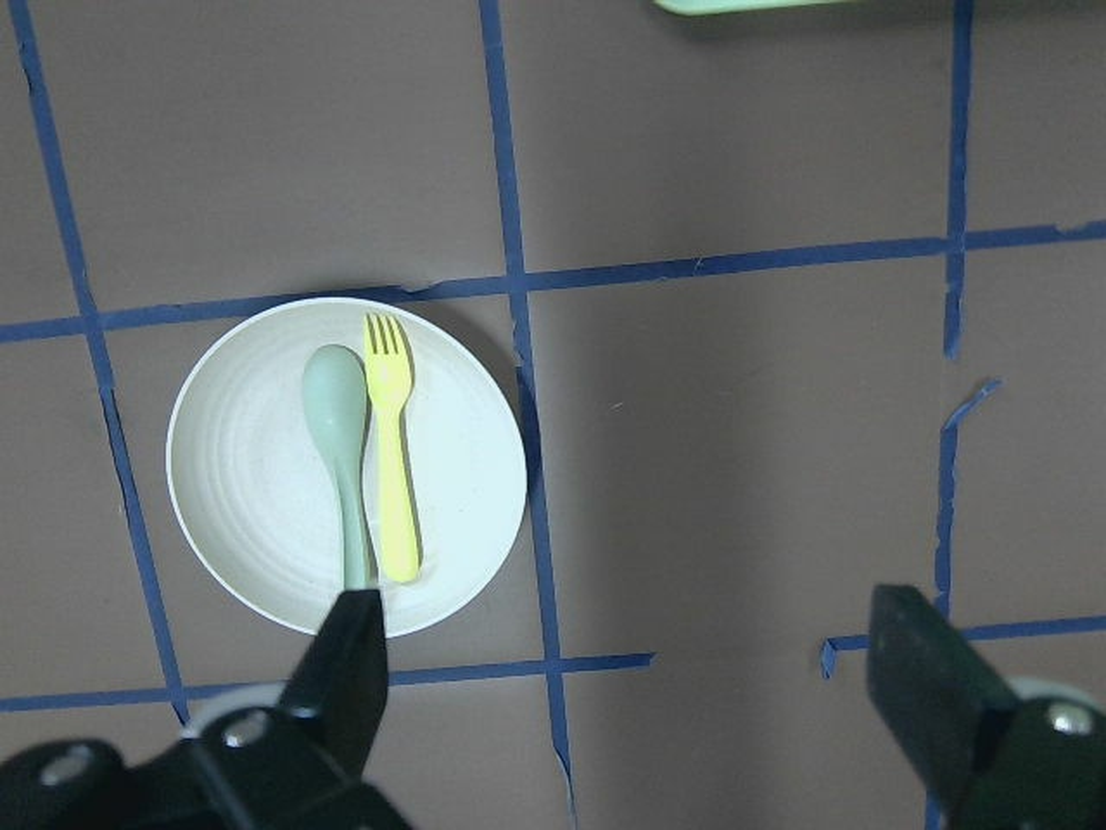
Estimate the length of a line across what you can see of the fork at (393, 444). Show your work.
True size: about 15.6 cm
Opposite edges: (384, 314), (404, 582)
Size in the image = sqrt((404 - 384)^2 + (582 - 314)^2) = 269 px
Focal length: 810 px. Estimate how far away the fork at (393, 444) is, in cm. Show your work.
Distance from the camera = focal length * true size / size in the image = 810 * 15.6 / 269 = 47.0 cm
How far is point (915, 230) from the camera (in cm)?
43.3
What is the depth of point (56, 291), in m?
0.445
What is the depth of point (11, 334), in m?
0.451
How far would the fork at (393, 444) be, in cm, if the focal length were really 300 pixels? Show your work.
Distance from the camera = focal length * true size / size in the image = 300 * 15.6 / 269 = 17.4 cm
